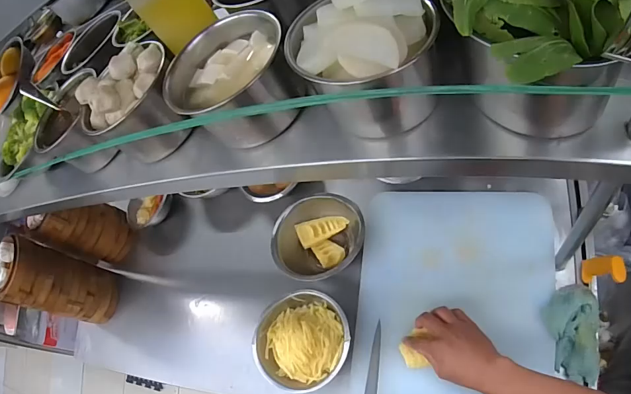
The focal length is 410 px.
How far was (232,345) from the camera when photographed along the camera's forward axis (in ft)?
2.56

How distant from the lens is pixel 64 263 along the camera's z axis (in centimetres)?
79.2

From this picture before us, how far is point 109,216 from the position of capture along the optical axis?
0.91 meters

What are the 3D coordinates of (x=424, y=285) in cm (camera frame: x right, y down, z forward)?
(18.3, 14.7, 65.5)

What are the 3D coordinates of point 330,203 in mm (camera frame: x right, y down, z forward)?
(27, 11, 762)

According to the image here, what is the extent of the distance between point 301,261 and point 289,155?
375 mm

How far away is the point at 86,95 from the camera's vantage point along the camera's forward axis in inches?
15.60

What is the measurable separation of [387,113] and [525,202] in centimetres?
42.3

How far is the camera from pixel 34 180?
1.940 feet

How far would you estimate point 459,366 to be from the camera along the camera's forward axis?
0.51m

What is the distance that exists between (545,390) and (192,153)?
53.7cm

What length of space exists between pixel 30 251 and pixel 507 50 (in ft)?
2.99

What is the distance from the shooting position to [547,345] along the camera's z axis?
0.54 metres

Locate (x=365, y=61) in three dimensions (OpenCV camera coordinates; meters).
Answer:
(0.033, -0.096, 0.273)

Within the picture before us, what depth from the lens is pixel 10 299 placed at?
66.5 centimetres

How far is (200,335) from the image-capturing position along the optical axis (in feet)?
2.68

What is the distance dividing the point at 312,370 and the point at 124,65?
0.54 metres

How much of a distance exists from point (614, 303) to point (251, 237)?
43.52 inches
